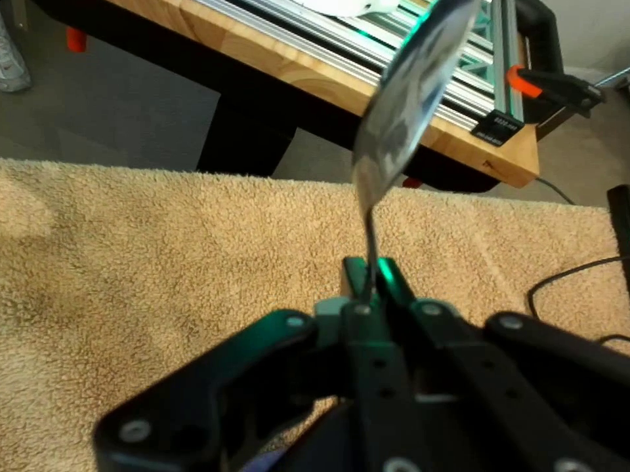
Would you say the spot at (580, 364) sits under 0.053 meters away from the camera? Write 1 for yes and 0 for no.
0
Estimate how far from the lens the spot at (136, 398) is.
That's 0.091 meters.
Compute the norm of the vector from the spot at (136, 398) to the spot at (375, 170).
~0.086 meters
